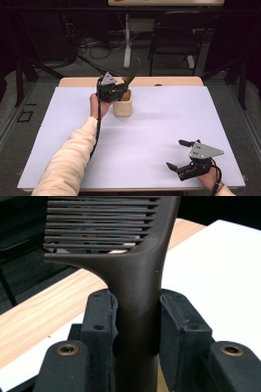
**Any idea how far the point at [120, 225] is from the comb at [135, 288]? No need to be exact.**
1 inch

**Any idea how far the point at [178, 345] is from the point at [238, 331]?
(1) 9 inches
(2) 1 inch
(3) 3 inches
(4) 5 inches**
(1) 9 inches

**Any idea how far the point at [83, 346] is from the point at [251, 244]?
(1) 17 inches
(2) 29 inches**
(1) 17 inches

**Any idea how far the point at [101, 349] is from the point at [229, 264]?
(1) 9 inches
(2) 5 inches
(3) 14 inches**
(3) 14 inches

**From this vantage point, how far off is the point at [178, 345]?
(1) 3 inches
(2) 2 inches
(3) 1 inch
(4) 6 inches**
(1) 3 inches

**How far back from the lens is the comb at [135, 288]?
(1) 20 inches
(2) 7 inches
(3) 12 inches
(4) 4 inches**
(4) 4 inches

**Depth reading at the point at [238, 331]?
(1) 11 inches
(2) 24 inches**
(1) 11 inches

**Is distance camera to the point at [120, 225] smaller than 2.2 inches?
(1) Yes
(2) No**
(2) No

